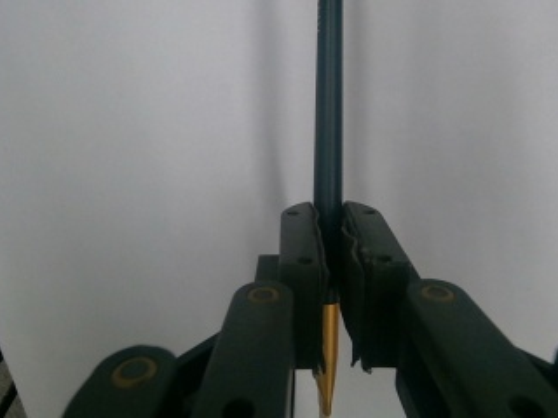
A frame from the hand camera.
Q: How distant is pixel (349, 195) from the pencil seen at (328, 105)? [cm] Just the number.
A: 6
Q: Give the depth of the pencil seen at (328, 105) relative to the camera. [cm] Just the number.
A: 9
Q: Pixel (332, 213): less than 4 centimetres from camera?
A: No
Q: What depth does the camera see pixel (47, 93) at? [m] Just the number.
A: 0.13
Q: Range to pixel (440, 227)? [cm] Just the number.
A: 14
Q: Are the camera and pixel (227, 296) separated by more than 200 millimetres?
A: No
